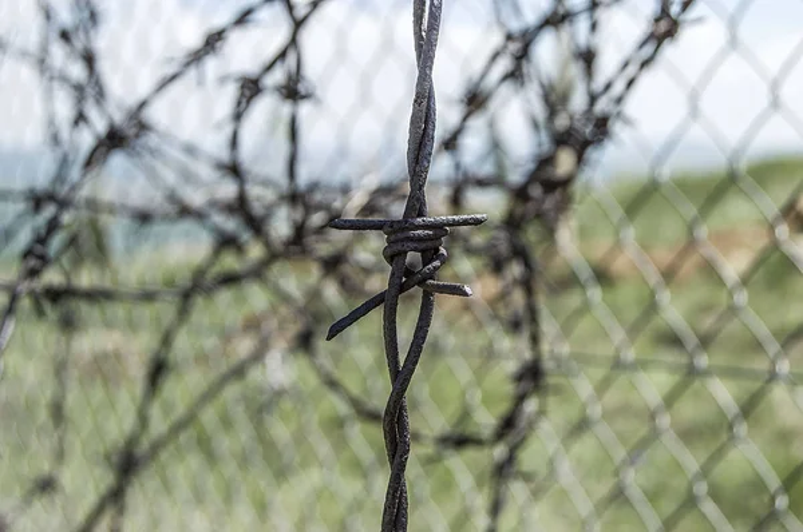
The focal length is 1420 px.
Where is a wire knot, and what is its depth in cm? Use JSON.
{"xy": [404, 245], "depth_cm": 27.2}
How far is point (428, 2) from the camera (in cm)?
27.6
